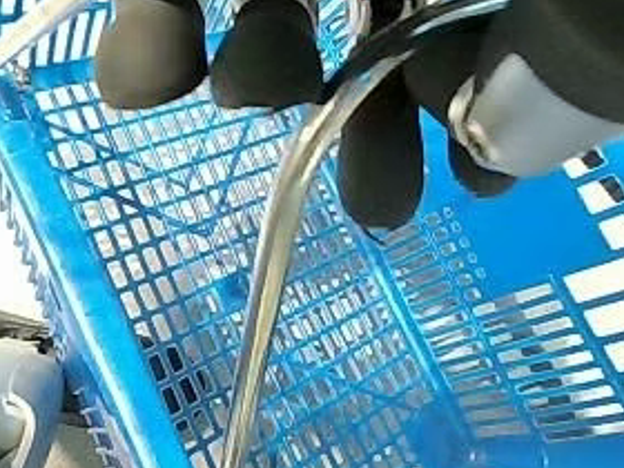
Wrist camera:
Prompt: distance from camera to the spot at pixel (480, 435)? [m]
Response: 0.486 metres, roughly.

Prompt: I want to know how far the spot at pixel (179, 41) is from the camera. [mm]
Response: That's 124 millimetres.

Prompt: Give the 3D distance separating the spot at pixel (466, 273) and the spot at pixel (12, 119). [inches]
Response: About 12.7 inches, straight-line.

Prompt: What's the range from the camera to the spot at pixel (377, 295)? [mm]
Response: It's roughly 485 millimetres from the lens.

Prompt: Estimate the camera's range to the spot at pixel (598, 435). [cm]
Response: That's 42.4 centimetres.

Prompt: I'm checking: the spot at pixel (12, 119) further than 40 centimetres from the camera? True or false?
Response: False

